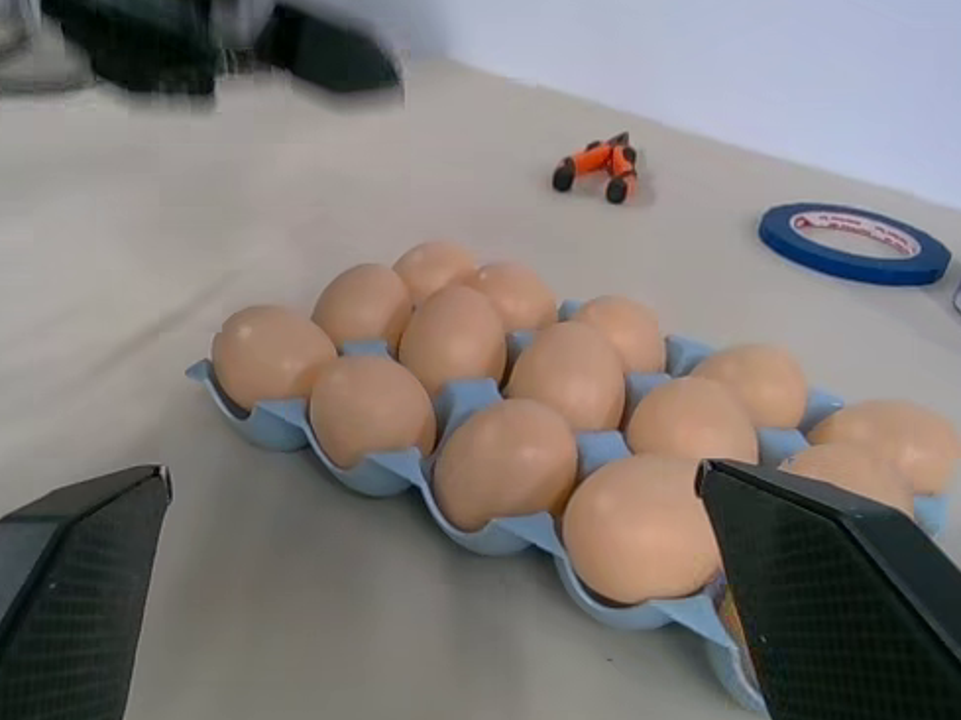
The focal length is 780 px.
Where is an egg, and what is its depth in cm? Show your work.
Position in the image: (509, 465)
Opposite edges: (432, 476), (575, 448)
Apparent span = √((575 − 432)² + (476 − 448)²) = 146 px
True span ≈ 4.4 cm
Depth = focal length × true span / apparent span = 780 × 4.4 / 146 = 23.5 cm
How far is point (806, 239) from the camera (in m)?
0.485
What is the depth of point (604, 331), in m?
0.294
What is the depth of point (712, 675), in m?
0.219
